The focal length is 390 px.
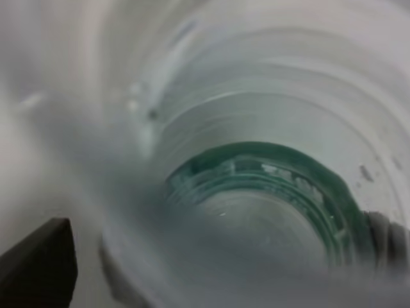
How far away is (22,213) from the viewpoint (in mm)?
174

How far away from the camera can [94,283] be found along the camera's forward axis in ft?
0.533

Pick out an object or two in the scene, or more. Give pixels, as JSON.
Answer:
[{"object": "blurred clear bottle", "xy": [257, 192]}]

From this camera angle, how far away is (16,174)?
0.182 metres

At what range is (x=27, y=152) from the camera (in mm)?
187

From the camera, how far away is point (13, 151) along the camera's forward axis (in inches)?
7.37

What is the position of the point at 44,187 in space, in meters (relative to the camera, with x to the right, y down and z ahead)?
(-0.074, 0.015, 0.180)

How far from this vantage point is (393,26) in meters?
0.206

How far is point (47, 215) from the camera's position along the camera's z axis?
173 mm

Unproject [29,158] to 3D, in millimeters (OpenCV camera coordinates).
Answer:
(-84, 2, 186)

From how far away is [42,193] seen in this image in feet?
0.585
